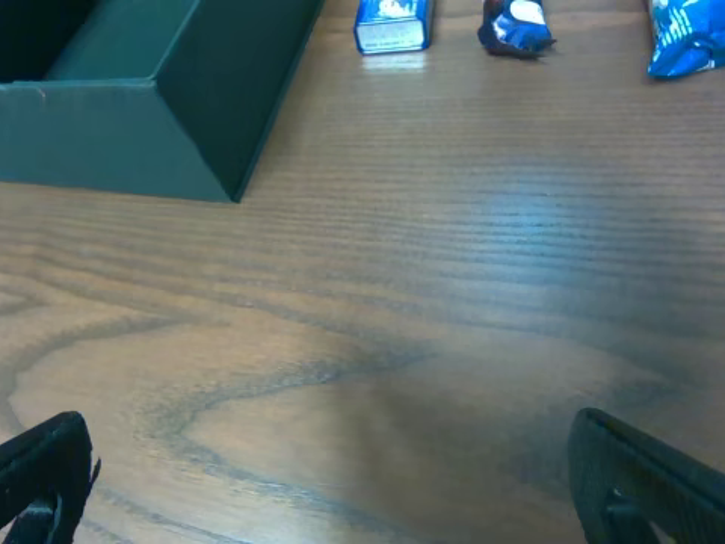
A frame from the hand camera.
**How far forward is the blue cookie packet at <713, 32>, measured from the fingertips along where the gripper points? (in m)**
Approx. 0.148 meters.

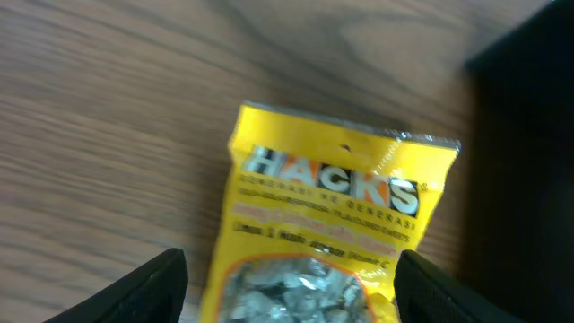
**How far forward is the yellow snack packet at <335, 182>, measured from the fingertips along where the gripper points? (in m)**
Approx. 0.055 meters.

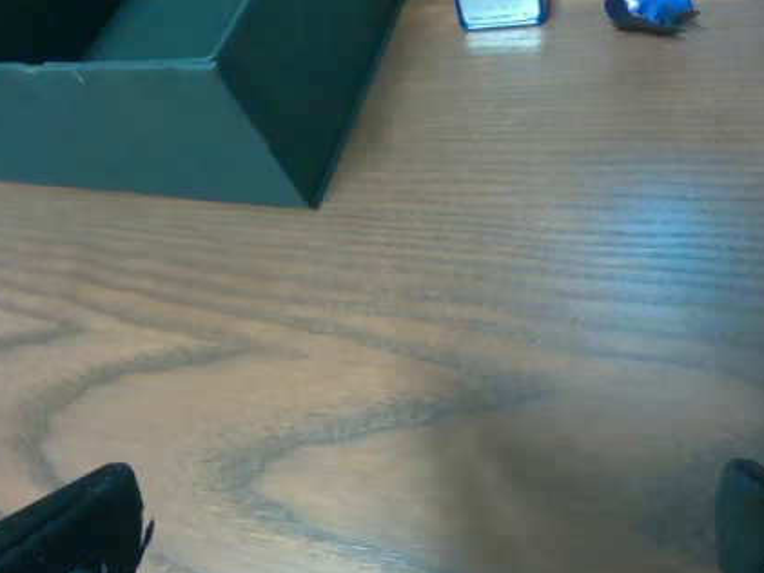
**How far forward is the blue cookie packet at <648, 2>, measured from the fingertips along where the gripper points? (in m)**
Approx. 0.190 meters.

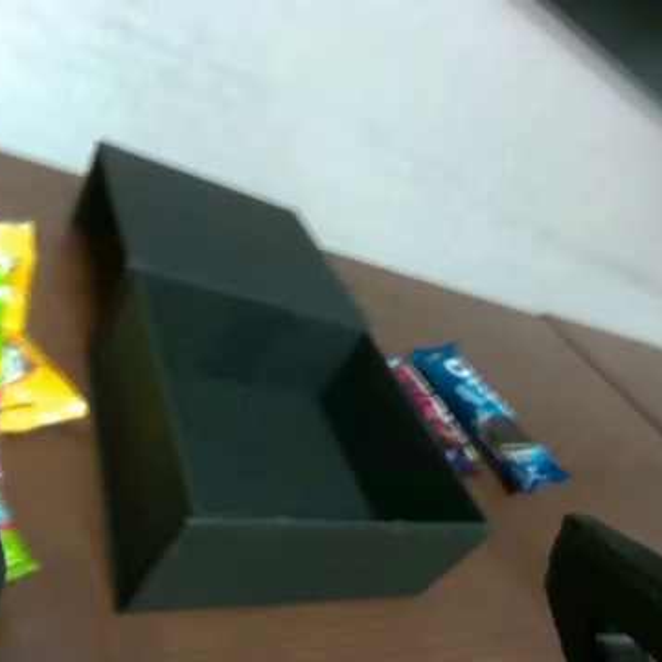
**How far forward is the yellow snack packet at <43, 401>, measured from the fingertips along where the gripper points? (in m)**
Approx. 0.206 meters.

